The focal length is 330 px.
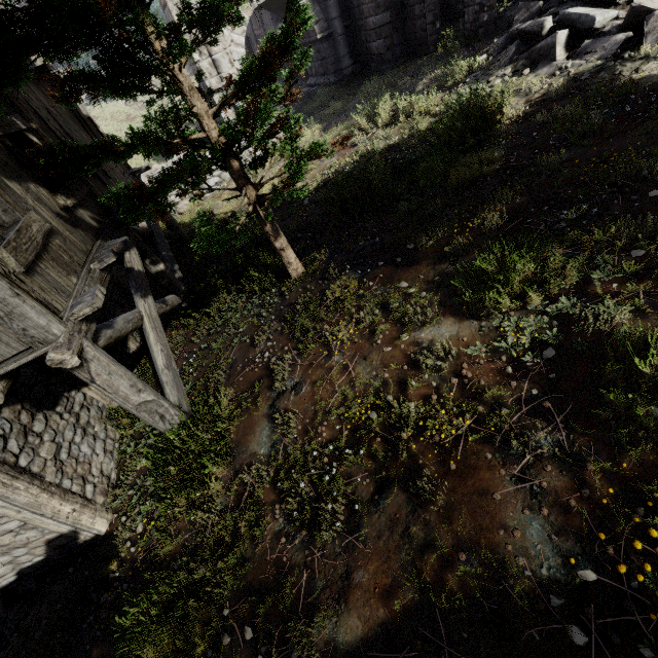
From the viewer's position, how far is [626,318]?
11.7 ft

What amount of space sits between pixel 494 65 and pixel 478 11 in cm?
294

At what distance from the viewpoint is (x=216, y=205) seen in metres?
14.5

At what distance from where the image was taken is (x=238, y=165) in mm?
5781

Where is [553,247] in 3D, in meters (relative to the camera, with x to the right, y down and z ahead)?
(3.12, -1.14, 4.57)

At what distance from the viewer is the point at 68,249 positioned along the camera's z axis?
202 inches

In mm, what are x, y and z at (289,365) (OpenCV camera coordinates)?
(-693, 639, 5758)

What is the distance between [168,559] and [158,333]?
3.75m

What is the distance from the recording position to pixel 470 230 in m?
5.35

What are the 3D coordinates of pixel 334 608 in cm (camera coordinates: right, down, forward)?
(5, 268, 316)

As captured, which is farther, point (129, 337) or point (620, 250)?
point (129, 337)

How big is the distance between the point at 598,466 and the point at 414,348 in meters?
2.28

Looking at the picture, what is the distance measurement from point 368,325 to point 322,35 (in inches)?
644

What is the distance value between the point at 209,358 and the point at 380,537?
17.8 ft

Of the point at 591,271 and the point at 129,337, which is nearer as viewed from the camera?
the point at 591,271

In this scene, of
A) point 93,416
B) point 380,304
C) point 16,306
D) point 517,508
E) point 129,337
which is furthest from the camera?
point 129,337

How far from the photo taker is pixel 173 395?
578 centimetres

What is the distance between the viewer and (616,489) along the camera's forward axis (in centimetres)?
278

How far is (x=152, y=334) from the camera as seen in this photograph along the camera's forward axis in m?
6.30

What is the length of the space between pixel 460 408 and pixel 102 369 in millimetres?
4583

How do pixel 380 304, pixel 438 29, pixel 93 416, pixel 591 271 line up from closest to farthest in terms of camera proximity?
pixel 591 271 < pixel 380 304 < pixel 93 416 < pixel 438 29

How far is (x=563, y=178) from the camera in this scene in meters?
5.17

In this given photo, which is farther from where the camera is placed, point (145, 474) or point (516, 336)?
point (145, 474)
